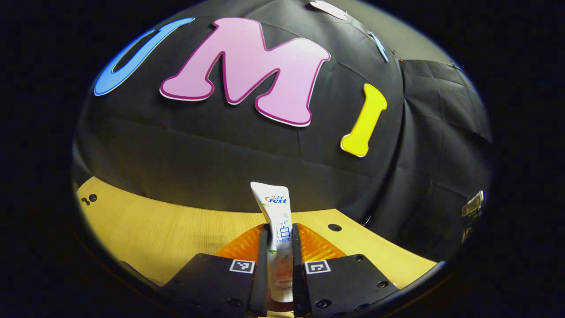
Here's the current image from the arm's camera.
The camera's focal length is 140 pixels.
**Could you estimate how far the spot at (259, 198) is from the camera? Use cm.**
13.6

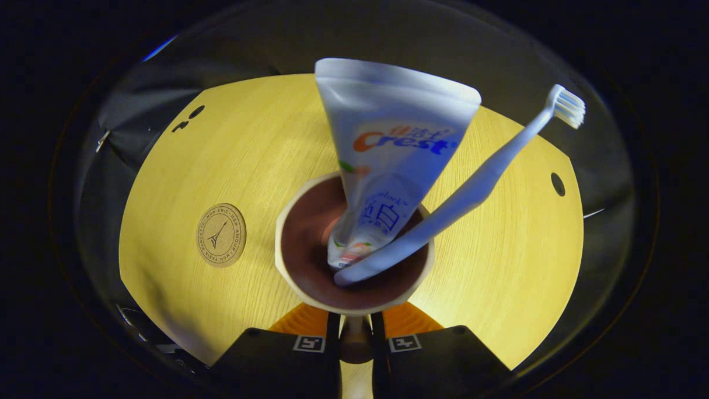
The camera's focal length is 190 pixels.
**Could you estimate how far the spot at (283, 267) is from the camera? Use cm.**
8.3

